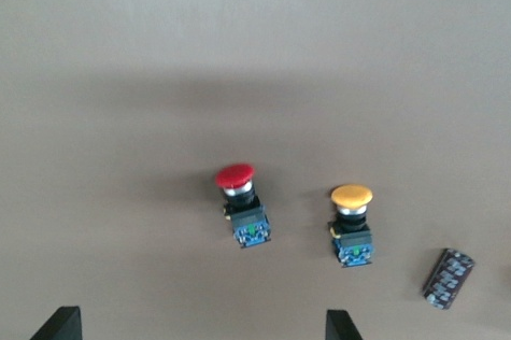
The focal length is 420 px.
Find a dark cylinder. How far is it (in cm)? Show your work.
Location: (449, 278)
Endpoints: (431, 303), (462, 253)
Size in the image = sqrt((462 - 431)**2 + (303 - 253)**2) = 59 px
Real size ~ 6.5 cm
Distance = focal length * real size / size in the image = 420 * 6.5 / 59 = 46.3 cm
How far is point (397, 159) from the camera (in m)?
0.424
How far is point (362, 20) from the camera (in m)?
0.379
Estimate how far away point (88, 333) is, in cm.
47.0
